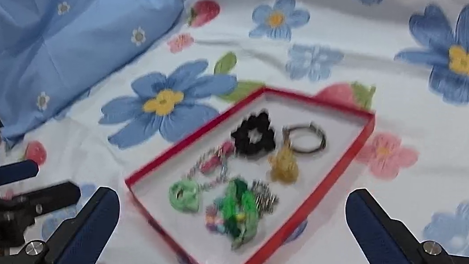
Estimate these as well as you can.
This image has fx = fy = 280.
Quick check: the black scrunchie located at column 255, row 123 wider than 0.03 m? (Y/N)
Y
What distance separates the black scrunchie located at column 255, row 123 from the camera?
Around 40.1 cm
